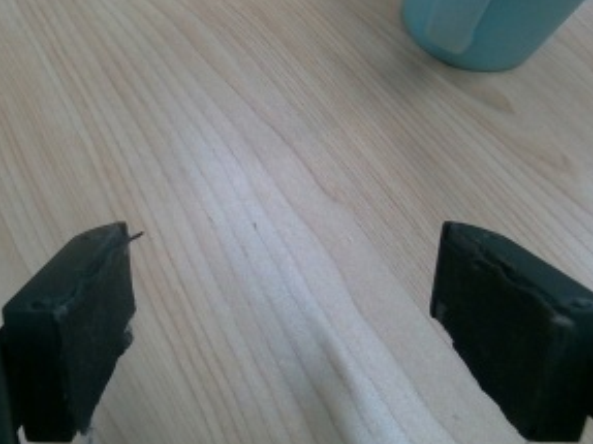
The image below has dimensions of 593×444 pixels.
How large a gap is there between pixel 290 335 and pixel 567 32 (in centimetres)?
20.7

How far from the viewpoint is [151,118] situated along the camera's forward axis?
7.55 inches

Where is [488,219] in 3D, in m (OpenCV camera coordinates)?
(0.076, -0.001, 0.189)

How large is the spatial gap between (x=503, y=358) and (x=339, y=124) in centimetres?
13.7

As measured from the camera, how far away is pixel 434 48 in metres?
0.217

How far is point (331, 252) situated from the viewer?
6.88 inches

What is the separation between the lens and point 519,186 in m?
0.197

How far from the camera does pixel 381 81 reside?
0.213 m

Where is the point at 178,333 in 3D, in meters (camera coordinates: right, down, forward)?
(-0.042, 0.040, 0.155)

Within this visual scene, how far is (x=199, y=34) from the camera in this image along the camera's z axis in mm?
215

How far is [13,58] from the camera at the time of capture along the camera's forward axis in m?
0.198

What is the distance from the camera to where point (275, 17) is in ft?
0.737

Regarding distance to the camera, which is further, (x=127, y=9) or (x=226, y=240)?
(x=127, y=9)

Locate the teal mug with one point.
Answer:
(492, 15)

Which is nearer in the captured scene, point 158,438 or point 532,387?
point 532,387

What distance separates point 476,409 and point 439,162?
9.7cm

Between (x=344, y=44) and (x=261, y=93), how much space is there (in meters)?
0.051
